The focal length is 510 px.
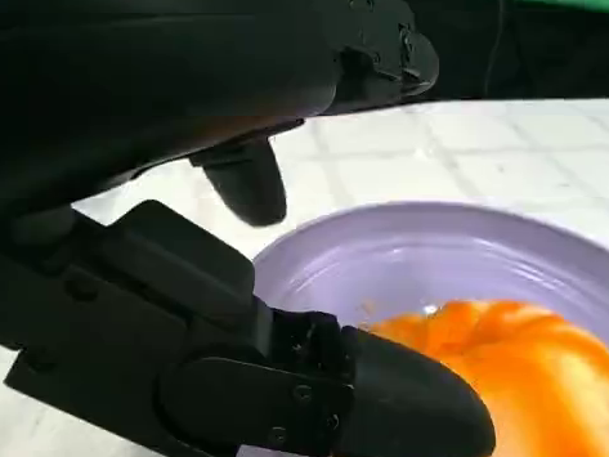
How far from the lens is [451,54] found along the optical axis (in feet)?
2.26

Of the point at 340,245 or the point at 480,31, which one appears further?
the point at 480,31

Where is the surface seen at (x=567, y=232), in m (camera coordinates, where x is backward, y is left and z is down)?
(-0.251, -0.135, 0.002)

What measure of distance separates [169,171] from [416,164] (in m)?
0.19

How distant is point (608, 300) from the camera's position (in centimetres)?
22.4

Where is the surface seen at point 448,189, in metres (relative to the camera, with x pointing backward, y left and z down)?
(-0.352, -0.102, -0.027)

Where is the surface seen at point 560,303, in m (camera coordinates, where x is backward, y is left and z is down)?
(-0.233, -0.123, 0.036)

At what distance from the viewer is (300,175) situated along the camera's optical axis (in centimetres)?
37.4

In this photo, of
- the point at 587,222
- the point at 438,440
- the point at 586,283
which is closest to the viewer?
the point at 438,440

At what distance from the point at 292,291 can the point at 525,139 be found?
0.29 metres

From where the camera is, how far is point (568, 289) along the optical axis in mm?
239

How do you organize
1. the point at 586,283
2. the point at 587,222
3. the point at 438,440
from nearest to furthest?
the point at 438,440 → the point at 586,283 → the point at 587,222

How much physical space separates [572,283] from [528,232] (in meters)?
0.04

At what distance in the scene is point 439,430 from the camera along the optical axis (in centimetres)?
9.9

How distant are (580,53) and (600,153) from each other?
1.269 ft

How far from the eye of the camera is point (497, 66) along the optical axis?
27.67 inches

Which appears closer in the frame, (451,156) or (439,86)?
(451,156)

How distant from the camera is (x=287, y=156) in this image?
1.330ft

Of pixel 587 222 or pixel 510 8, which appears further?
pixel 510 8

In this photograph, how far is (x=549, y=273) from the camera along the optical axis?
24.8 centimetres

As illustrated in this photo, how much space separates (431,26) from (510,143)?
1.036 feet

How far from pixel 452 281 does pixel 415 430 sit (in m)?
0.16

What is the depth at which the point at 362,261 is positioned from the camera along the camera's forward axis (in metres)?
0.26
